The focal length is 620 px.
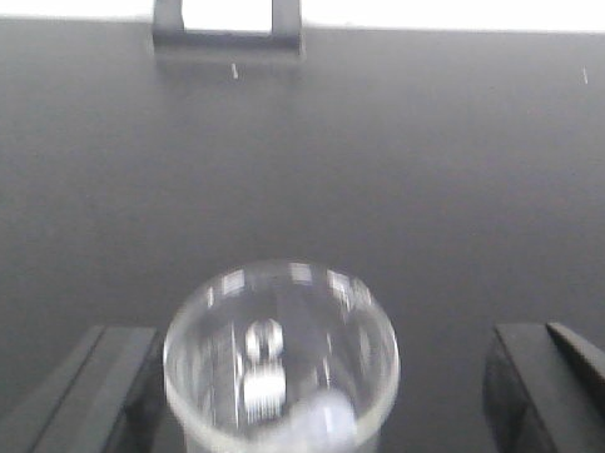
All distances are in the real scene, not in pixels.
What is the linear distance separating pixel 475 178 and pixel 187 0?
0.342 meters

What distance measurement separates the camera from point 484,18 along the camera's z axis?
689 mm

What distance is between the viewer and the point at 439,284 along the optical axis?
36.4cm

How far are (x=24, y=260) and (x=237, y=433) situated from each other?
0.200 metres

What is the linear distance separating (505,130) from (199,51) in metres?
0.302

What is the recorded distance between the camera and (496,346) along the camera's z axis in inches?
4.49

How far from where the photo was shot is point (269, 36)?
1.980 ft

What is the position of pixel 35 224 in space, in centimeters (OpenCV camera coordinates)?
(-16.7, -0.1, 39.8)

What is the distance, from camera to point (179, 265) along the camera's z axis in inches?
14.60

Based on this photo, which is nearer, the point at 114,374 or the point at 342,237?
the point at 114,374

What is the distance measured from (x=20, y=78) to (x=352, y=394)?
47.1 cm

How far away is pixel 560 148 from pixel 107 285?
362 millimetres

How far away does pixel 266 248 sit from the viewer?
1.264ft

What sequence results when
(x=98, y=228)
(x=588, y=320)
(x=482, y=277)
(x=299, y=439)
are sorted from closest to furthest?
(x=299, y=439)
(x=588, y=320)
(x=482, y=277)
(x=98, y=228)

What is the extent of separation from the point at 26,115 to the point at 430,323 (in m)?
0.366

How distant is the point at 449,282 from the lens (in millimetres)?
366

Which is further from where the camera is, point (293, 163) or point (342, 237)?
point (293, 163)

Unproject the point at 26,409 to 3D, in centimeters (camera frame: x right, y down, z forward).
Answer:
(-3.9, 2.6, 9.1)

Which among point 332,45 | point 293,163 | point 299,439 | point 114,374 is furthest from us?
point 332,45

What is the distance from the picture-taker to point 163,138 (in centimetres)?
48.6

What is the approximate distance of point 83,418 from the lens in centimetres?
8.8

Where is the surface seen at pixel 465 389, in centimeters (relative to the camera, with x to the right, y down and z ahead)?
(8.0, 8.0, 30.5)
